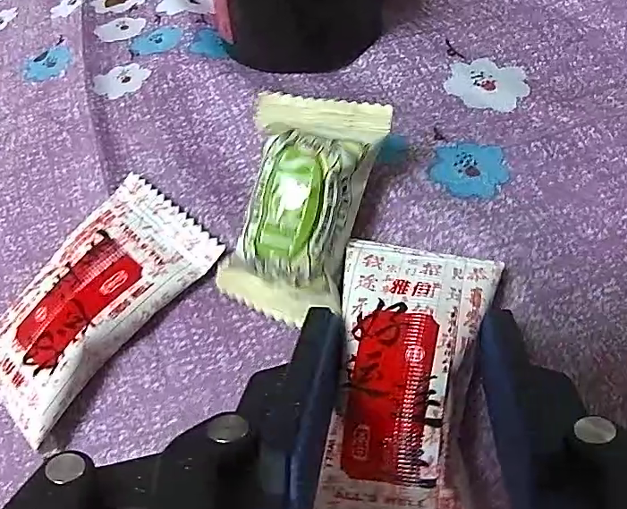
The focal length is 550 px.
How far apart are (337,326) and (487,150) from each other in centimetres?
7.1

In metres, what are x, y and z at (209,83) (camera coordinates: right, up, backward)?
(-0.035, 0.054, -0.169)

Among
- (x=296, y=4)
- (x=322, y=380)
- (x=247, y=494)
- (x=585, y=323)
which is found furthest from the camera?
(x=296, y=4)

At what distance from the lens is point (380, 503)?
10.5 cm

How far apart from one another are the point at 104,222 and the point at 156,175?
0.070 feet

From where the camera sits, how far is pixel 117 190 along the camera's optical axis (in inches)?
5.96

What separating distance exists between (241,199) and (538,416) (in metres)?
0.10

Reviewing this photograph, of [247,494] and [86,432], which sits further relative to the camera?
[86,432]

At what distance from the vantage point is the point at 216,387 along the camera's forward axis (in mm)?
128

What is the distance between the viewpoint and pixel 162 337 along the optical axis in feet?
0.44

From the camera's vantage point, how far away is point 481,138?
0.505 feet

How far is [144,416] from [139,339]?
0.79 inches

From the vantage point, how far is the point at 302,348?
107 millimetres

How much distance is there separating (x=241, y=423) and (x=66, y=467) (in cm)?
3.0

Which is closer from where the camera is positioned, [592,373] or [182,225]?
[592,373]

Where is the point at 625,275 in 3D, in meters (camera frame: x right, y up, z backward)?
(0.082, -0.008, -0.129)

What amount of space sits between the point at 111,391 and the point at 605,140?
0.515 feet

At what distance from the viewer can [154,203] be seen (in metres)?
0.15

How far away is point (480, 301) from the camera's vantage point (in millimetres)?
119

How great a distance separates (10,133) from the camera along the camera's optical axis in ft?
0.57

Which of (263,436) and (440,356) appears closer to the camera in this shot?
(263,436)

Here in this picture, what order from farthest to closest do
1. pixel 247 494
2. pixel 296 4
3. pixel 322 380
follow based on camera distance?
1. pixel 296 4
2. pixel 322 380
3. pixel 247 494

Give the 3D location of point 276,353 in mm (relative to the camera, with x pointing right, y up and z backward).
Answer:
(-9, -24, -130)
